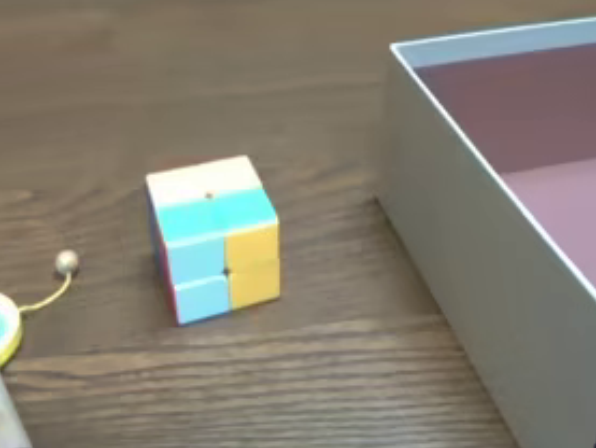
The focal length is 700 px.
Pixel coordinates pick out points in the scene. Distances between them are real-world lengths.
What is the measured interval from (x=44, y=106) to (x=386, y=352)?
0.289 meters

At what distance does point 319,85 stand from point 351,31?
0.089 metres

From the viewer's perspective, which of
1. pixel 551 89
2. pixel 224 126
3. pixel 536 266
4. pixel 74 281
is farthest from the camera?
pixel 224 126

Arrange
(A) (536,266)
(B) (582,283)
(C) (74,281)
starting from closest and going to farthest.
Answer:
(B) (582,283)
(A) (536,266)
(C) (74,281)

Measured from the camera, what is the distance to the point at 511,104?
37.1cm

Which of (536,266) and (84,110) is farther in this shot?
(84,110)

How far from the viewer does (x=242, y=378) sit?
29.4 centimetres

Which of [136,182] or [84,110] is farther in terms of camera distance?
[84,110]

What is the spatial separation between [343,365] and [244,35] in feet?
1.039

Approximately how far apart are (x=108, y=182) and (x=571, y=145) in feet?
0.869

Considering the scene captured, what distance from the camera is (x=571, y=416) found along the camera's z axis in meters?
0.233

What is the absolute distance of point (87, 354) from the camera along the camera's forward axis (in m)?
0.302

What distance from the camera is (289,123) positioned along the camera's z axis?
439 mm

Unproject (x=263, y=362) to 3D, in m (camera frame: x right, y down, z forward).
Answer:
(-0.015, 0.058, 0.300)

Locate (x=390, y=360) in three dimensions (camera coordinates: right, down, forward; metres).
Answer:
(0.038, 0.057, 0.301)

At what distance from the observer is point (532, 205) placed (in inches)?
14.90

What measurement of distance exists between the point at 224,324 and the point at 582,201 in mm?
204

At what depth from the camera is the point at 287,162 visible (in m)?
0.407

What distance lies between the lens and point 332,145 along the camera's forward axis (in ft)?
1.380

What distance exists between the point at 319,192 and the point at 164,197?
4.25 inches

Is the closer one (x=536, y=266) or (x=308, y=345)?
(x=536, y=266)

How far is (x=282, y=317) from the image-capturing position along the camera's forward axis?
1.045 feet

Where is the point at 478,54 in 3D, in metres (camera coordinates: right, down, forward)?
(0.089, -0.084, 0.344)
